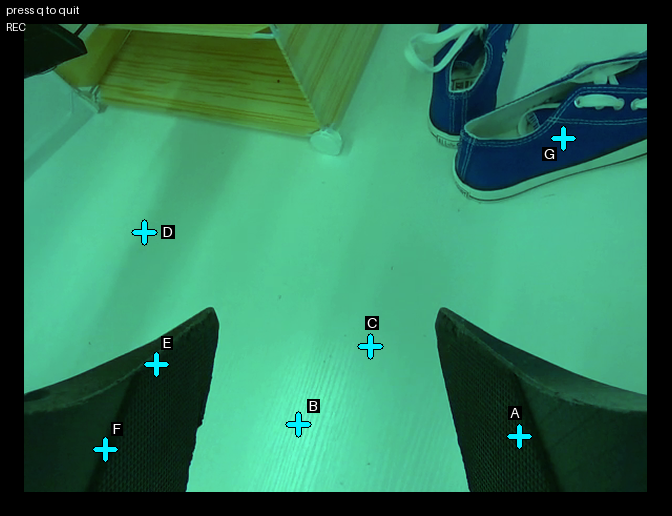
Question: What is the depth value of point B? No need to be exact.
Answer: 0.38 metres

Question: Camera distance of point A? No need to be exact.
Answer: 0.08 metres

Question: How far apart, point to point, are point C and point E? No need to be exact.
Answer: 0.30 metres

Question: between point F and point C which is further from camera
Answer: point C

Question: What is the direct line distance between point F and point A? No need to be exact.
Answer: 0.08 metres

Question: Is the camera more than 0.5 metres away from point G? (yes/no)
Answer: no

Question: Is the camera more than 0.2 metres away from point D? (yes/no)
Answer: yes

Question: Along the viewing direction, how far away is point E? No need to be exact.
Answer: 0.10 metres

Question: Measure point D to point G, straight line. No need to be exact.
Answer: 0.47 metres

